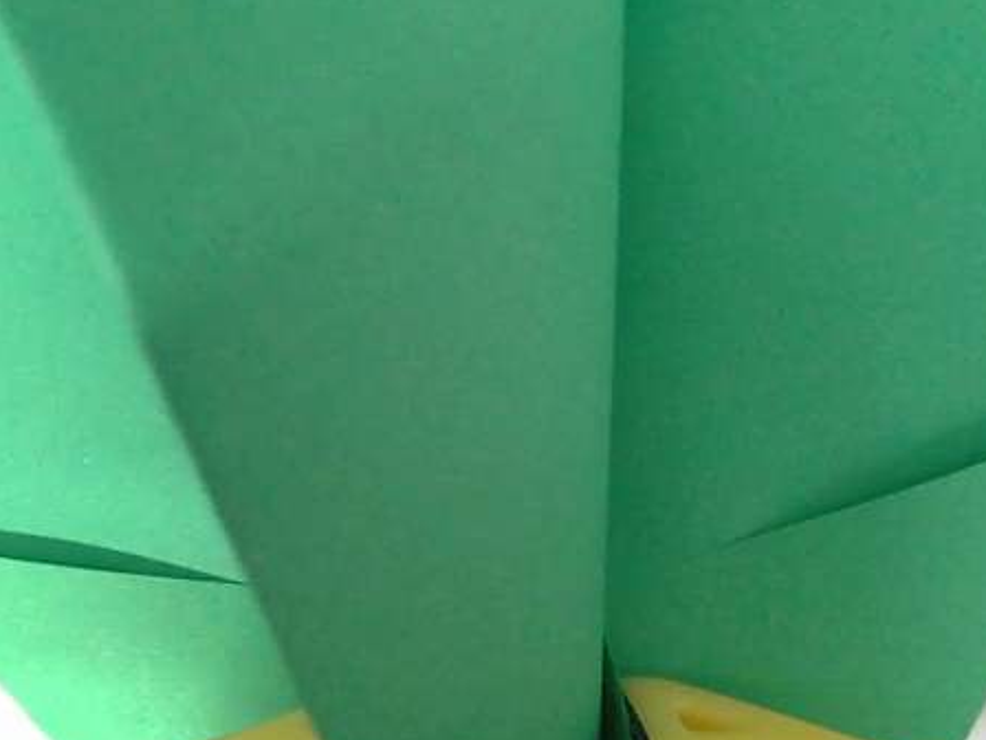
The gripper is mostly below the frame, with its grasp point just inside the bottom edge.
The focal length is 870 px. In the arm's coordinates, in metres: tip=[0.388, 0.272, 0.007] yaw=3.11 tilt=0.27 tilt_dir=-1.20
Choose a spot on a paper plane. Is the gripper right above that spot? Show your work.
Paper plane: at (480, 247)
Spot straight below the gripper: (529, 715)
Offset right in the image ≈ 0.000 m
Offset up in the image ≈ 0.051 m
Image right, in the arm's axes = (cos(yaw), sin(yaw)) = (cos(3.11), sin(3.11)) = (-1.000, 0.032)
Image up, in the arm's axes = (-sin(yaw), cos(yaw)) = (-0.032, -1.000)
Move = offset right · image right + offset up · image up = 0.000 · (-1.000, 0.032) + 0.051 · (-0.032, -1.000) = (-0.002, -0.051) m
Target = tip + move = (0.388, 0.272) + (-0.002, -0.051) = (0.386, 0.221) m
Distance to move = √((-0.002)² + (-0.051)²) = 0.051 m
Lined up (within 0.02 m)? 0.051 ≥ 0.02, so no
